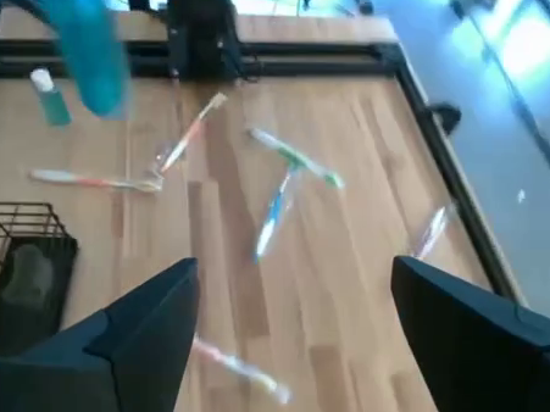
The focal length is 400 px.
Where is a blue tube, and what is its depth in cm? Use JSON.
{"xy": [75, 4], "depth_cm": 12.9}
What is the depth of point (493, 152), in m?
1.924
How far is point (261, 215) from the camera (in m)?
0.564
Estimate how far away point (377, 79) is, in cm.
74.7
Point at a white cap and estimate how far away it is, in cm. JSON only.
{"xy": [39, 76], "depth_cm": 52.8}
